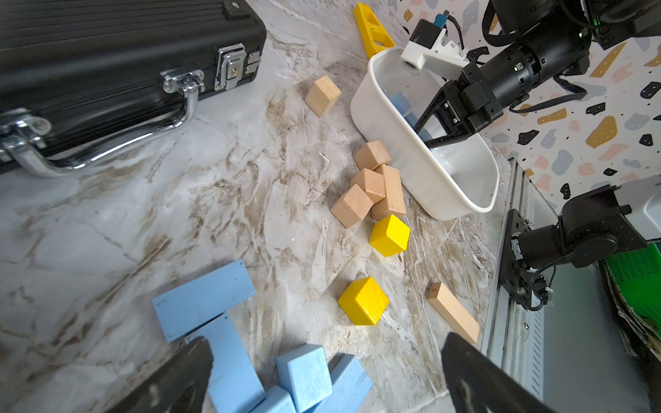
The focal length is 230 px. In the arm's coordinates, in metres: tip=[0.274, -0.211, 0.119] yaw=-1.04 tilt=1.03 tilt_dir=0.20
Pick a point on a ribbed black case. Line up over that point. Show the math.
Ribbed black case: pixel (88, 53)
Spot straight below the gripper: (260, 345)
Offset right in the image ≈ -0.135 m
Offset up in the image ≈ 0.142 m
Image right, in the arm's axes = (cos(yaw), sin(yaw)) = (cos(-1.04), sin(-1.04)) = (0.506, -0.862)
Image up, in the arm's axes = (-sin(yaw), cos(yaw)) = (0.862, 0.506)
Move = offset right · image right + offset up · image up = -0.135 · (0.506, -0.862) + 0.142 · (0.862, 0.506) = (0.054, 0.188) m
New position = tip + move = (0.274, -0.211) + (0.054, 0.188) = (0.328, -0.023) m
Distance to move = √(0.054² + 0.188²) = 0.196 m
Lined up already (within 0.02 m)? 0.196 ≥ 0.02, so no
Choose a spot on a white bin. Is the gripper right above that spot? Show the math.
White bin: pixel (464, 159)
Spot straight below the gripper: (260, 345)
Offset right in the image ≈ 0.314 m
Offset up in the image ≈ 0.266 m
Image right, in the arm's axes = (cos(yaw), sin(yaw)) = (cos(-1.04), sin(-1.04)) = (0.506, -0.862)
Image up, in the arm's axes = (-sin(yaw), cos(yaw)) = (0.862, 0.506)
Move = offset right · image right + offset up · image up = 0.314 · (0.506, -0.862) + 0.266 · (0.862, 0.506) = (0.388, -0.136) m
New position = tip + move = (0.274, -0.211) + (0.388, -0.136) = (0.662, -0.347) m
Distance to move = √(0.388² + (-0.136)²) = 0.411 m
Lined up (within 0.02 m)? 0.411 ≥ 0.02, so no
